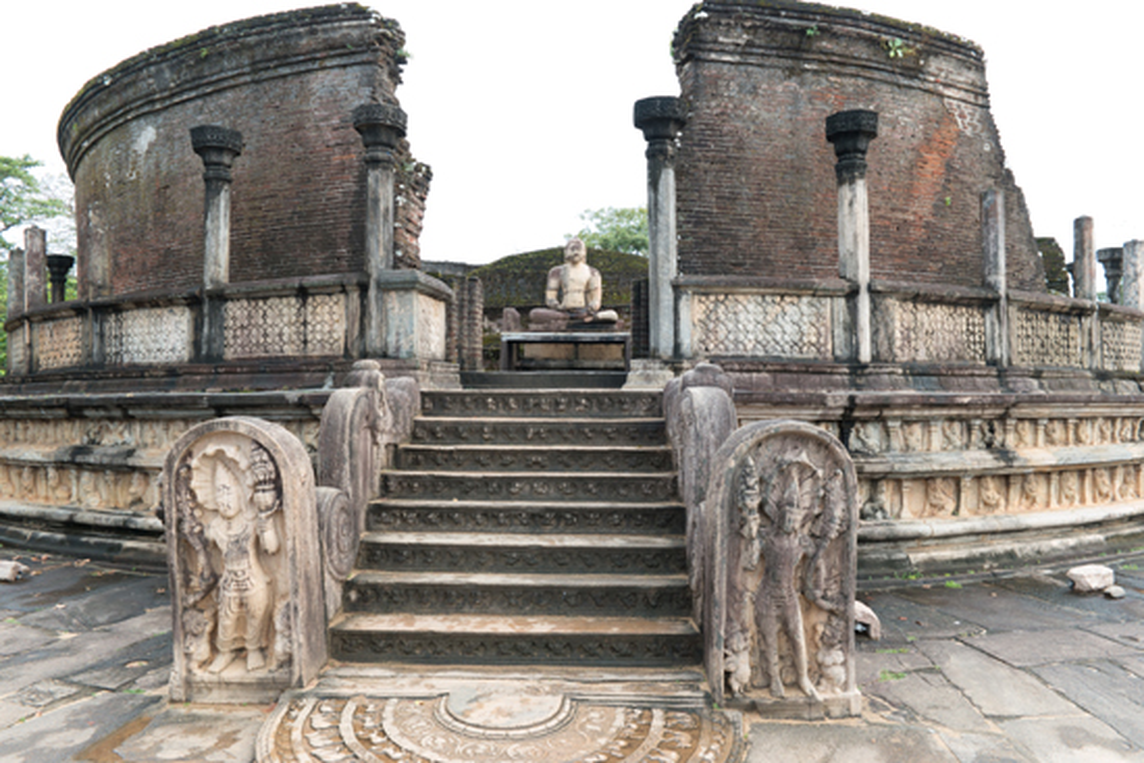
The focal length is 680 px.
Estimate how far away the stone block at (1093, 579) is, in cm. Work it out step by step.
Endpoints: (1067, 577), (1114, 574)
Actual size ≈ 35.2 cm
Size in pixels = sqrt((1114 - 1067)^2 + (577 - 574)^2) = 47 px
Distance = focal length * actual size / size in pixels = 680 * 35.2 / 47 = 509.3 cm
